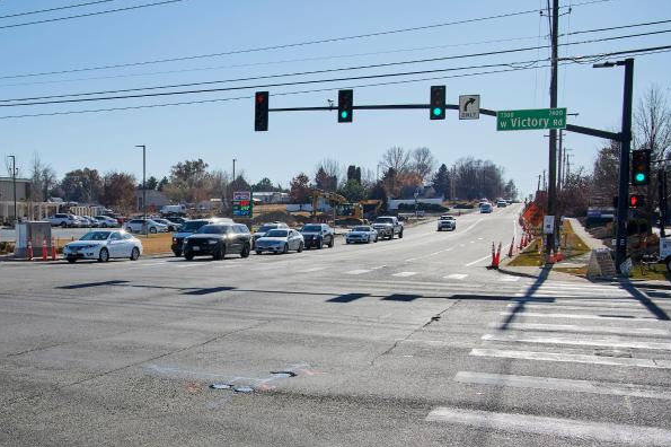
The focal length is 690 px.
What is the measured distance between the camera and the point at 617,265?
2499 cm

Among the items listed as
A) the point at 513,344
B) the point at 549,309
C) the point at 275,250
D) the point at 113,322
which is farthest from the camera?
the point at 275,250

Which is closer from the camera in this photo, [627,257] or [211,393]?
[211,393]

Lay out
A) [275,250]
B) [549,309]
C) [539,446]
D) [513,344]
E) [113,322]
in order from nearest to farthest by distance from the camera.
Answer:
[539,446] < [513,344] < [113,322] < [549,309] < [275,250]

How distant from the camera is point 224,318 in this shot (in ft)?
42.9

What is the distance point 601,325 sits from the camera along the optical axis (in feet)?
41.4

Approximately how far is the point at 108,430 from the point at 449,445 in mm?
2987

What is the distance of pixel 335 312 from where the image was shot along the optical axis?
14.3m

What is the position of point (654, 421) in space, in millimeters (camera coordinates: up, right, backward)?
(-1860, 2998, -6508)

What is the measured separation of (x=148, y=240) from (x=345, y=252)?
60.7 feet

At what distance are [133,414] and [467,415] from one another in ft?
10.5

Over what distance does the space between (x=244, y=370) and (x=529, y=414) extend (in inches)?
139

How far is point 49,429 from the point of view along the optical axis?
243 inches

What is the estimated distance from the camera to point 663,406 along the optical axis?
277 inches

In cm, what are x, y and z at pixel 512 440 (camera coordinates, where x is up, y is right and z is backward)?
(-185, 151, -591)

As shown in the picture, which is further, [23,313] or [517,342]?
[23,313]

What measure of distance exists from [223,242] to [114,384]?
81.8 feet

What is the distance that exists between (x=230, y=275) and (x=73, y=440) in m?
17.0

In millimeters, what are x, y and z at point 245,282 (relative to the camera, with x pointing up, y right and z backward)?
(-1749, -2665, -20469)

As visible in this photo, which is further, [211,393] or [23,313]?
[23,313]

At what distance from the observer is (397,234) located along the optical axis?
6824 cm

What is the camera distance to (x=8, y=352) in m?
9.53

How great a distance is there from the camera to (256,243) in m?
38.9
